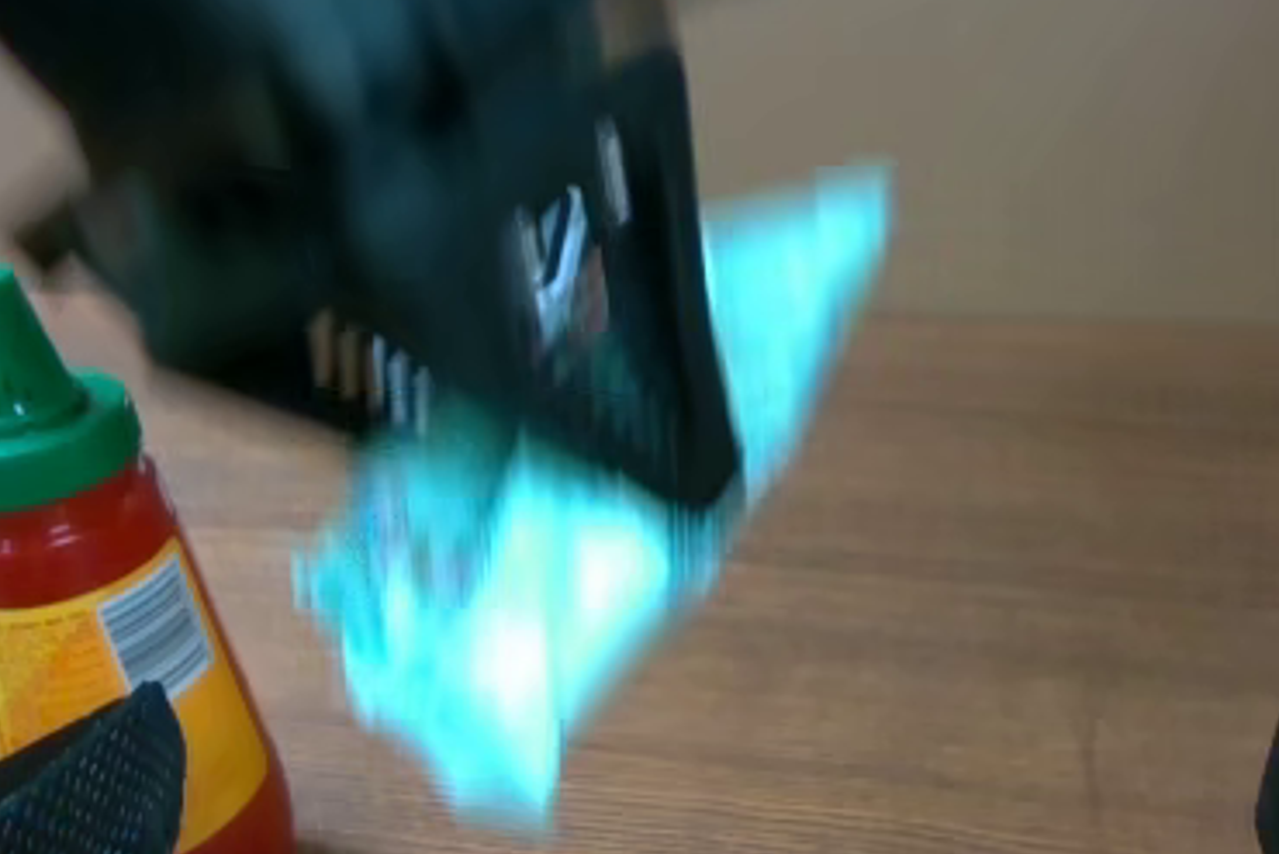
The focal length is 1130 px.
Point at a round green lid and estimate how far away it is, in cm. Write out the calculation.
Pixel: (29, 433)
Endpoints: (27, 302), (27, 506)
Span in pixels = 506 − 302 = 204 px
Real span ≈ 4.1 cm
Distance from the camera = focal length × real span ÷ span in pixels = 1130 × 4.1 ÷ 204 = 22.7 cm
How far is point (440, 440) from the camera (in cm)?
18.1
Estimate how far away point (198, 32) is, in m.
0.135
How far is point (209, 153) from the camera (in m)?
0.143
